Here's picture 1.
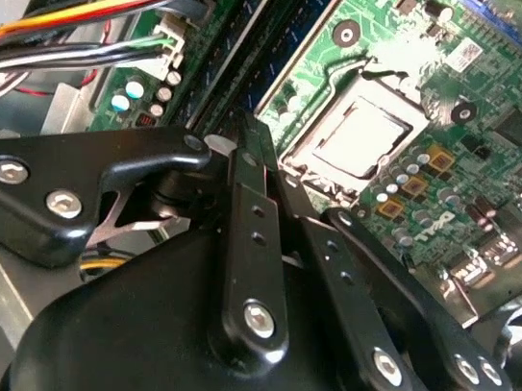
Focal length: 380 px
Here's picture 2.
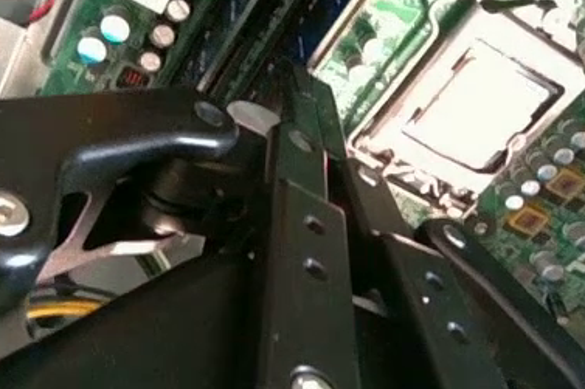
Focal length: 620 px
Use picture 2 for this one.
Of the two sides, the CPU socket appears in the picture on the right.
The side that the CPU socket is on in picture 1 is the right.
